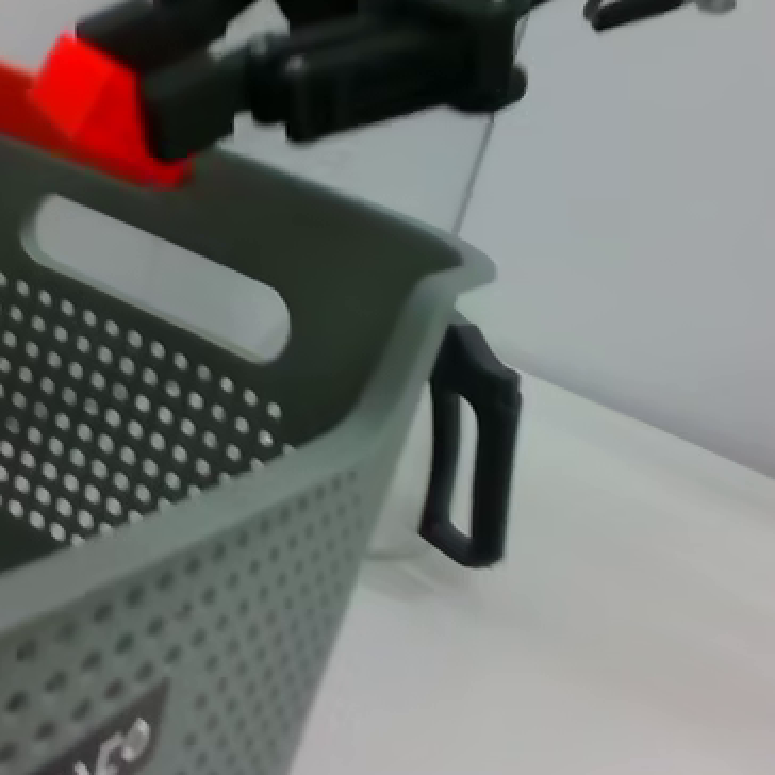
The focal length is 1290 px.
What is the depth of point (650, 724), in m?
0.537
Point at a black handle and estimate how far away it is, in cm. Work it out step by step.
Pixel: (469, 373)
Endpoints: (463, 564), (480, 331)
Apparent size = sqrt((480 - 463)^2 + (564 - 331)^2) = 234 px
Actual size ≈ 10.6 cm
Depth = focal length * actual size / apparent size = 1290 * 10.6 / 234 = 58.4 cm
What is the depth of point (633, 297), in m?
0.945
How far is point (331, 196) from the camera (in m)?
0.406
